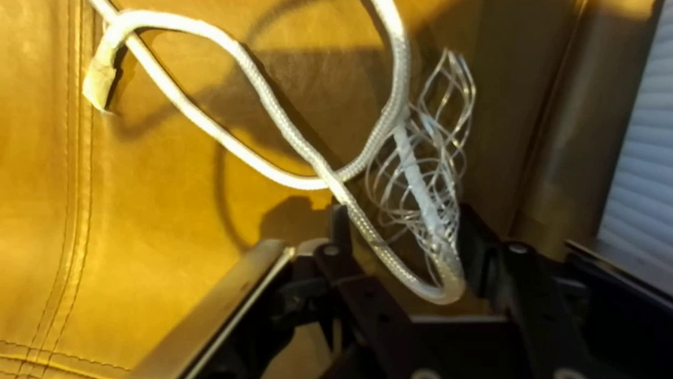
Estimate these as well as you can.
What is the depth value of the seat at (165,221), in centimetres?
Maybe 18.4 cm.
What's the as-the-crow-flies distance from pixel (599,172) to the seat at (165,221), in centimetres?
19.2 cm
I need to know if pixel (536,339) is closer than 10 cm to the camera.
Yes.
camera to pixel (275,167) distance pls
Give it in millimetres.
Estimated at 177 mm.
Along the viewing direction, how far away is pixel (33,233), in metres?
About 0.185 m.
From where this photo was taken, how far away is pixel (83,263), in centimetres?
The camera is 18.7 cm from pixel (83,263).
